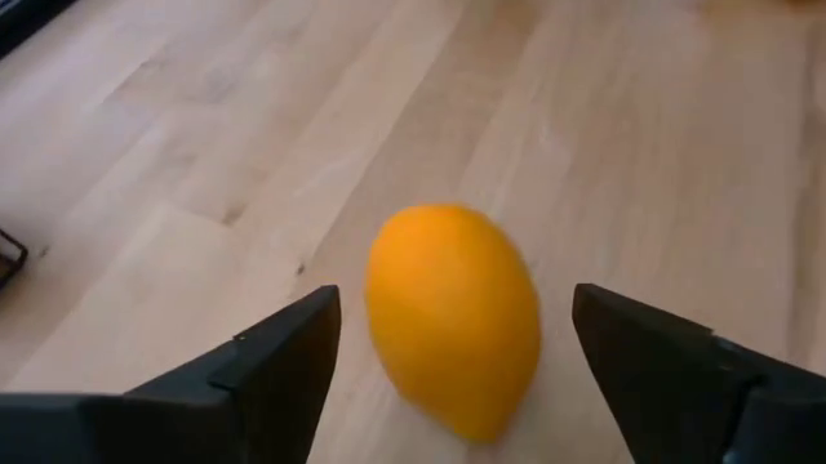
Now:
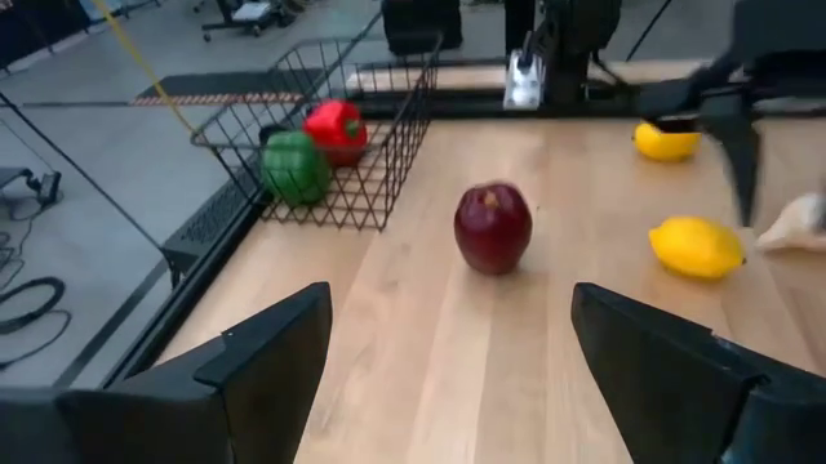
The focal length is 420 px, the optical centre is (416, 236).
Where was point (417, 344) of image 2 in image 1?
[358, 29]
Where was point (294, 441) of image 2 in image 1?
on the gripper
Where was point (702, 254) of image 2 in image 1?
out of view
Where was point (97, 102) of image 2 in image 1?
out of view
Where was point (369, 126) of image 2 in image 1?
out of view
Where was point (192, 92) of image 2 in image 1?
out of view
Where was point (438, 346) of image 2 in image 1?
[383, 32]
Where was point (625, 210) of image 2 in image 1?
out of view
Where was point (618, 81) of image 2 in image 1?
out of view
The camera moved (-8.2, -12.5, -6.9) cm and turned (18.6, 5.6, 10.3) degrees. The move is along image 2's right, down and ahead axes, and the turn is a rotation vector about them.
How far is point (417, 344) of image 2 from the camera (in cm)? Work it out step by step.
Match in image 1: (358, 29)
Lens distortion: small
Corrected for the turn = (358, 29) rotated by (-18.6, -5.6, -10.3) degrees = (301, 192)
Disparity in y = 192 − 344 = -152 px
Pixels from centre = 192 − 236 = -44 px
Depth = (focal length × move down − pixels from centre × move ahead) ÷ disparity = (420 × (-12.5) − (-44) × (-6.9)) ÷ (-152) = (-5250 − 303.6) ÷ (-152) = -5553.6 ÷ (-152) = 36.5 cm
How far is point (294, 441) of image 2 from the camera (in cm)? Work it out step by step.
Match in image 1: it moves with the camera, so can't triangulate
Estimated depth ≈ 8.5 cm
